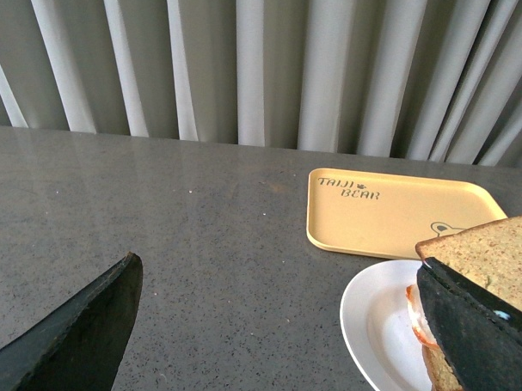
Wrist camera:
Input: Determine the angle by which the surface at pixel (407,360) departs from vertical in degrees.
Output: 88°
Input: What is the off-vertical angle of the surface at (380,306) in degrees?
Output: 53°
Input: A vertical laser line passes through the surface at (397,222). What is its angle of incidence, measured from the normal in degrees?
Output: 1°
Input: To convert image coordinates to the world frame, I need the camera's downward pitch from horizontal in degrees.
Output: 32°
